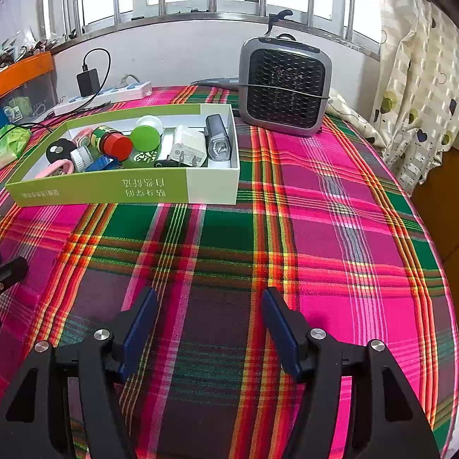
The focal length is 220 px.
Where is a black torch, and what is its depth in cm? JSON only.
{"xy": [217, 141], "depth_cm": 18.6}
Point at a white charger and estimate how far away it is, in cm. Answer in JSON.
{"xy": [188, 148], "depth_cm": 18.3}
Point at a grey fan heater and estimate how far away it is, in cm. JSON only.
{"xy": [283, 84], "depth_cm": 20.2}
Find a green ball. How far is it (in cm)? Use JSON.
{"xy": [145, 138], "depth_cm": 20.7}
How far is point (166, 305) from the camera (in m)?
0.121
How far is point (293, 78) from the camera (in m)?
0.193
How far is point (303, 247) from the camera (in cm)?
14.5
